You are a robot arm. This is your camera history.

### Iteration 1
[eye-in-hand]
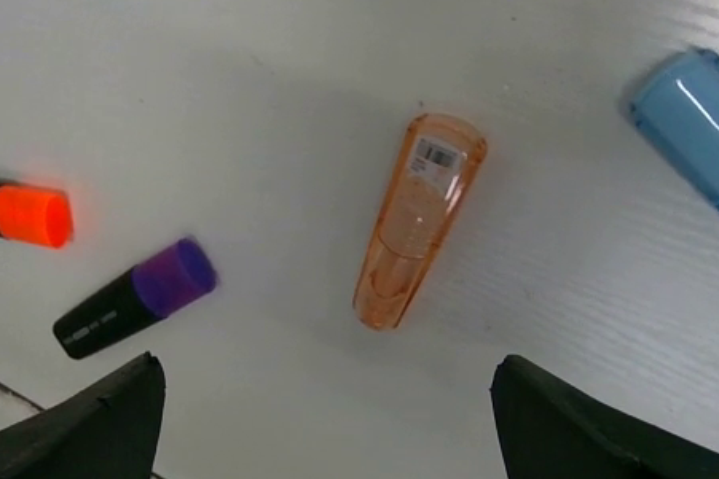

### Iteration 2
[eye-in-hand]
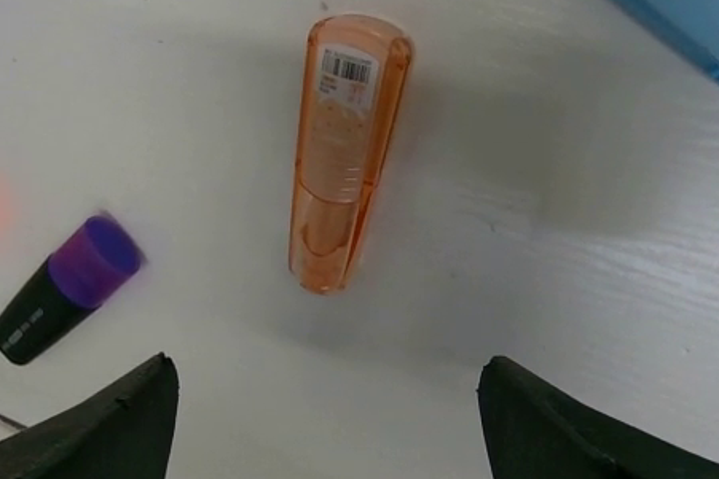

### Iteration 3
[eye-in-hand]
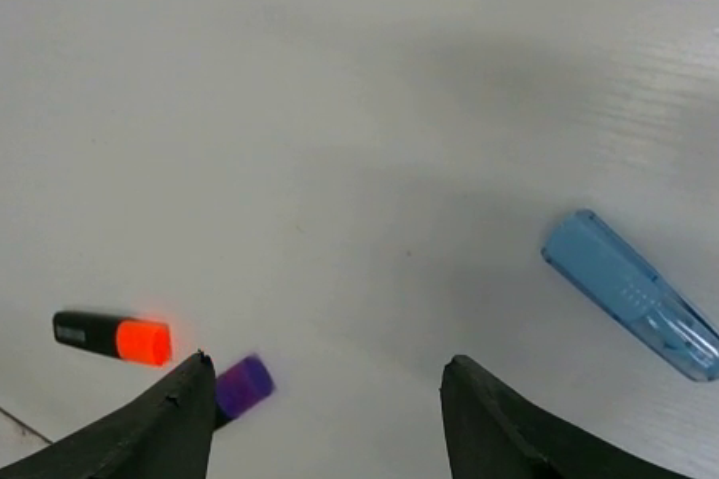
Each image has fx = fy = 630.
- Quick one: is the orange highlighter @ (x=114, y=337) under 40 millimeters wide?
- yep
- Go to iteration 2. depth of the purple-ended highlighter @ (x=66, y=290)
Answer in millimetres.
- 239 millimeters
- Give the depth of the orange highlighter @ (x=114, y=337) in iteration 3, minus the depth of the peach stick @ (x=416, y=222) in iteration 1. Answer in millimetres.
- 186 millimeters
